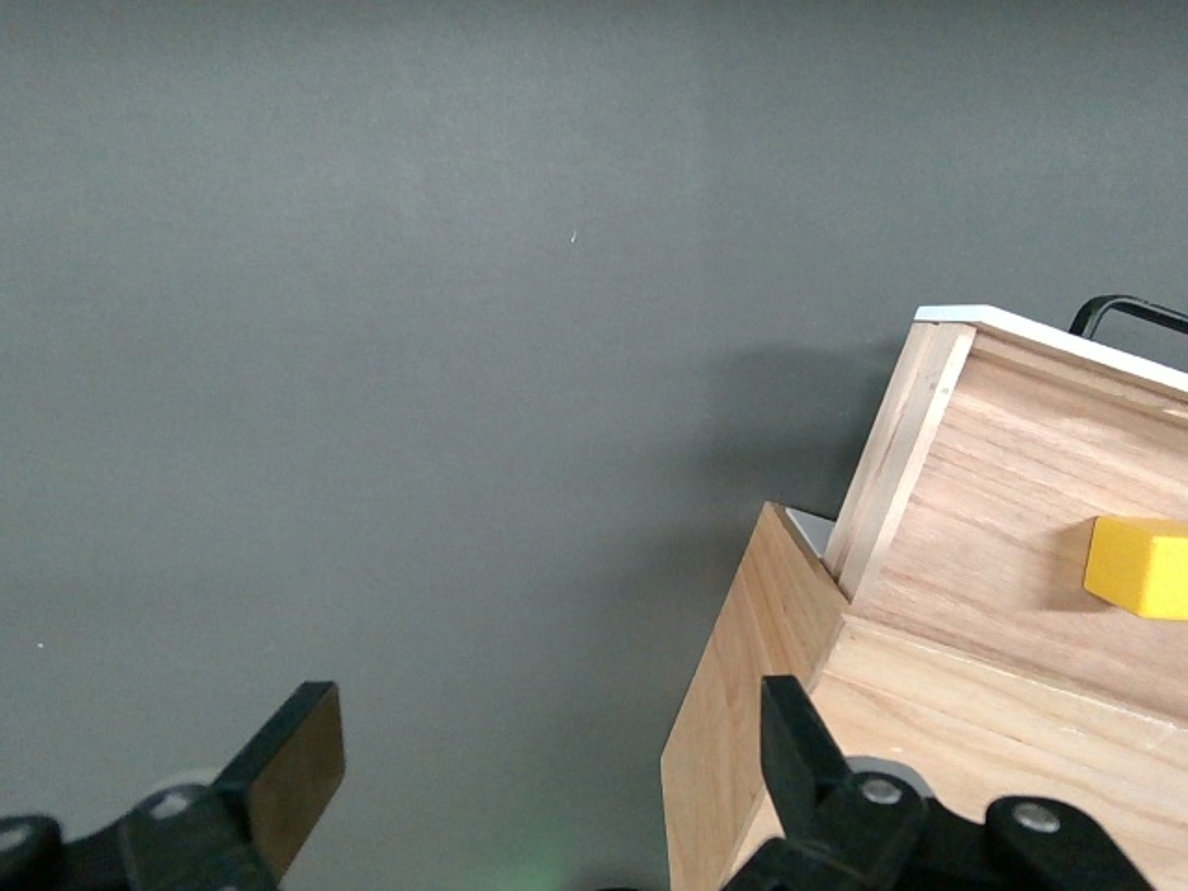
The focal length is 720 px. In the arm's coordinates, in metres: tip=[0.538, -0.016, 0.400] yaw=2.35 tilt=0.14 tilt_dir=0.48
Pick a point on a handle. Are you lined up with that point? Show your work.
Handle: at (1090, 314)
Where the gripper would land: (607, 418)
Offset right in the picture ≈ 0.282 m
Offset up in the picture ≈ 0.080 m
Picture right, in the arm's axes = (cos(yaw), sin(yaw)) = (cos(2.35), sin(2.35)) = (-0.703, 0.711)
Picture up, in the arm's axes = (-sin(yaw), cos(yaw)) = (-0.711, -0.703)
Move = offset right × picture right + offset up × picture up = 0.282 × (-0.703, 0.711) + 0.080 × (-0.711, -0.703) = (-0.255, 0.144) m
Target = tip + move = (0.538, -0.016) + (-0.255, 0.144) = (0.283, 0.128) m
Distance to move = √((-0.255)² + 0.144²) = 0.293 m
Lined up (within 0.02 m)? 0.293 ≥ 0.02, so no
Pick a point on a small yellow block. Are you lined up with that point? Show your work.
Small yellow block: at (1136, 570)
Where the gripper would land: (607, 418)
Offset right in the picture ≈ 0.317 m
Offset up in the picture ≈ -0.070 m
Picture right, in the arm's axes = (cos(yaw), sin(yaw)) = (cos(2.35), sin(2.35)) = (-0.703, 0.711)
Picture up, in the arm's axes = (-sin(yaw), cos(yaw)) = (-0.711, -0.703)
Move = offset right × picture right + offset up × picture up = 0.317 × (-0.703, 0.711) + (-0.070) × (-0.711, -0.703) = (-0.173, 0.275) m
Target = tip + move = (0.538, -0.016) + (-0.173, 0.275) = (0.365, 0.259) m
Distance to move = √((-0.173)² + 0.275²) = 0.325 m
Lined up (within 0.02 m)? 0.325 ≥ 0.02, so no
